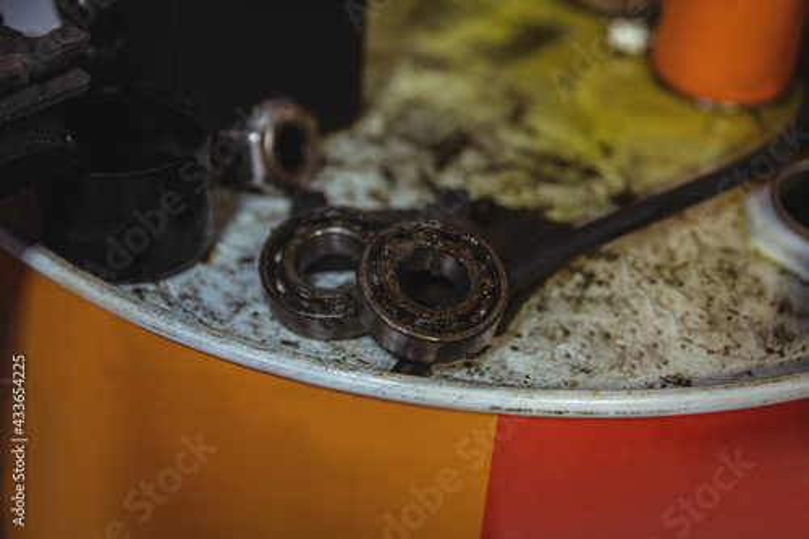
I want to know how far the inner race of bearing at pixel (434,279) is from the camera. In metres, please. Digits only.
0.572
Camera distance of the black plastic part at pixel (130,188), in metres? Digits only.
0.541
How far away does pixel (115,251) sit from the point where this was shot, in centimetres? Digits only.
56.2
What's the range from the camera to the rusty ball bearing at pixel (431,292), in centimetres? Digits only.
56.6
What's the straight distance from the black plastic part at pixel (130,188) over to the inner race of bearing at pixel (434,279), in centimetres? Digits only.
14.9
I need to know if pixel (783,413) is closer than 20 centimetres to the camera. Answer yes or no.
No
